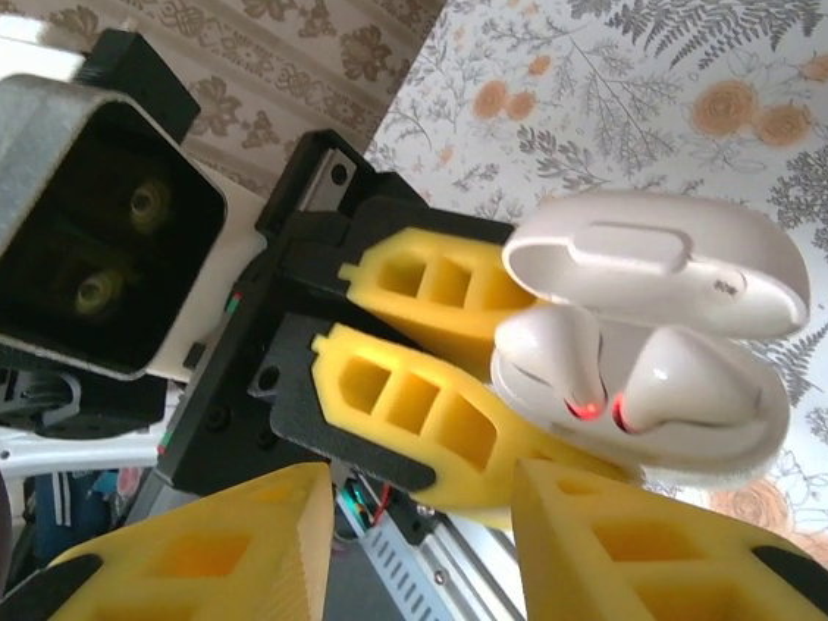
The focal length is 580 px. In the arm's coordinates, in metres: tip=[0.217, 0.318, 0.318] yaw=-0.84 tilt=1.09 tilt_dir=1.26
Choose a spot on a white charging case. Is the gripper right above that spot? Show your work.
White charging case: pixel (648, 260)
Going straight down, the gripper lands at: (470, 489)
Error right in the picture ≈ 0.042 m
Error up in the picture ≈ 0.027 m
Picture right, in the arm's axes = (cos(yaw), sin(yaw)) = (cos(-0.84), sin(-0.84)) = (0.667, -0.745)
Picture up, in the arm's axes = (-sin(yaw), cos(yaw)) = (0.745, 0.667)
Move = error right · picture right + error up · picture up = 0.042 · (0.667, -0.745) + 0.027 · (0.745, 0.667) = (0.048, -0.013) m
New position = tip + move = (0.217, 0.318) + (0.048, -0.013) = (0.265, 0.305) m
Length of the move = √(0.048² + (-0.013)²) = 0.050 m
Lined up (within 0.02 m)? 0.050 ≥ 0.02, so no
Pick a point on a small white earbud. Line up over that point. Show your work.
Small white earbud: pixel (549, 342)
Going straight down, the gripper lands at: (470, 489)
Error right in the picture ≈ 0.022 m
Error up in the picture ≈ 0.021 m
Picture right, in the arm's axes = (cos(yaw), sin(yaw)) = (cos(-0.84), sin(-0.84)) = (0.667, -0.745)
Picture up, in the arm's axes = (-sin(yaw), cos(yaw)) = (0.745, 0.667)
Move = error right · picture right + error up · picture up = 0.022 · (0.667, -0.745) + 0.021 · (0.745, 0.667) = (0.030, -0.002) m
New position = tip + move = (0.217, 0.318) + (0.030, -0.002) = (0.247, 0.316) m
Length of the move = √(0.030² + (-0.002)²) = 0.030 m
Lined up already (within 0.02 m)? 0.030 ≥ 0.02, so no
